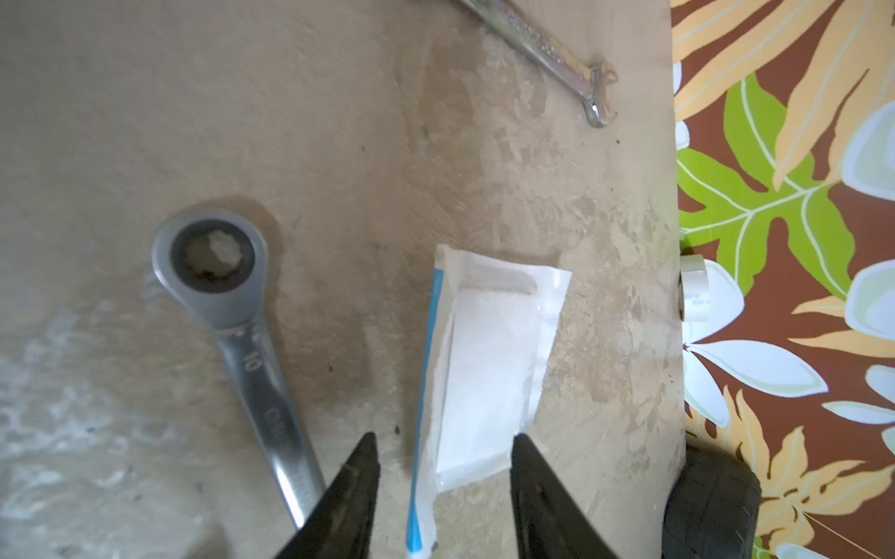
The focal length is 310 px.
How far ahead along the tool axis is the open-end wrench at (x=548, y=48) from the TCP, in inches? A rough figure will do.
4 in
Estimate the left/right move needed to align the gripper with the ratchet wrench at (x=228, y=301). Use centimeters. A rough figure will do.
left: 5 cm
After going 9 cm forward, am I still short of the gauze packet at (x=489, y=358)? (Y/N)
N
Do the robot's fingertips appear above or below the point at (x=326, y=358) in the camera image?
below
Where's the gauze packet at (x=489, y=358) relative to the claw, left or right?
right
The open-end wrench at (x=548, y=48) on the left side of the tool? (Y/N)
N
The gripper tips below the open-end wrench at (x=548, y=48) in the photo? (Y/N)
Y
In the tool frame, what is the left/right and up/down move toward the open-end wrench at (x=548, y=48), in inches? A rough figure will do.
right: 2 in, up: 4 in
